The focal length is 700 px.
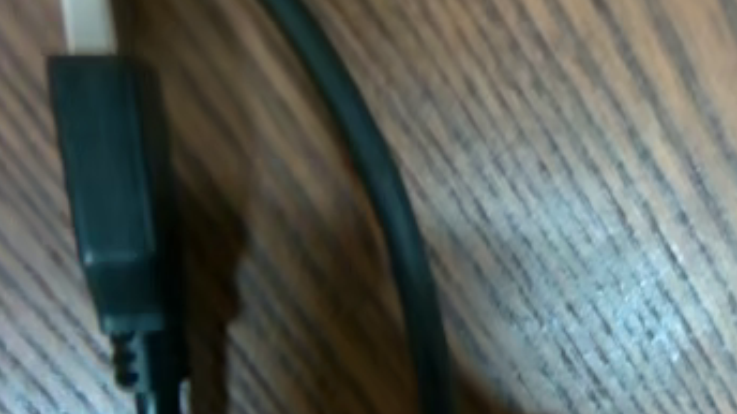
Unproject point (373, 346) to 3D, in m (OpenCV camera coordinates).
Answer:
(0.001, 0.019, 0.094)

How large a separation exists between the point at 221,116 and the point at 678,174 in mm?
60

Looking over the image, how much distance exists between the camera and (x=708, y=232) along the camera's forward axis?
93mm

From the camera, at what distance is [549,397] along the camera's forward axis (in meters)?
0.095

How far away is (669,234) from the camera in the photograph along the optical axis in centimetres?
9.3

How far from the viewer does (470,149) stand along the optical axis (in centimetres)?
9.1

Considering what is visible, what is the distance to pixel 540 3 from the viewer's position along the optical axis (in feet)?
0.294

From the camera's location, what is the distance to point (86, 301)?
0.305 ft

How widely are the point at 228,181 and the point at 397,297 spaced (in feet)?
0.085

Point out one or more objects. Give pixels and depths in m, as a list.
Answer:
- USB plug (97, 123): 0.075 m

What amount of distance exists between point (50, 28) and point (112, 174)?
0.025m

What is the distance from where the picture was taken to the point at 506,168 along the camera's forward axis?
9.2 cm

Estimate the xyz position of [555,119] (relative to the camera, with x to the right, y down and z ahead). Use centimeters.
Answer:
(2.5, -1.2, 9.1)

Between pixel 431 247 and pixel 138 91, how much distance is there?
0.128 ft

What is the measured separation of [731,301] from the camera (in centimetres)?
9.4
